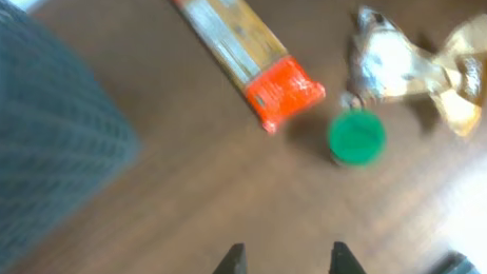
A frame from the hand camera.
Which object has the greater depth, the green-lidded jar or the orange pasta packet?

The orange pasta packet

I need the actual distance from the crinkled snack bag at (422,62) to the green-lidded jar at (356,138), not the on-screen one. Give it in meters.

0.145 m

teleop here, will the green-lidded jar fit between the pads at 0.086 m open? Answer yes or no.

Yes

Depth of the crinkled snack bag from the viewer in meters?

0.446 m

